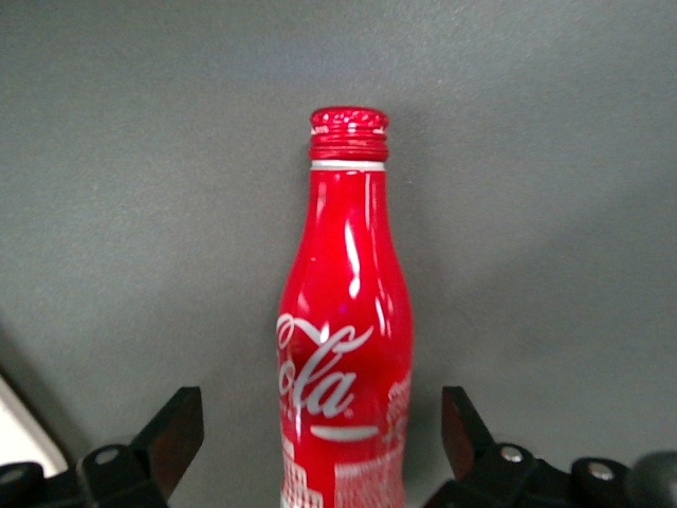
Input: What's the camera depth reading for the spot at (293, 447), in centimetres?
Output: 14.1
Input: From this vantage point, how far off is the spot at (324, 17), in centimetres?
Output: 16.0
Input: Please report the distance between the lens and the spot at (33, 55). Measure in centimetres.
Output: 16.4
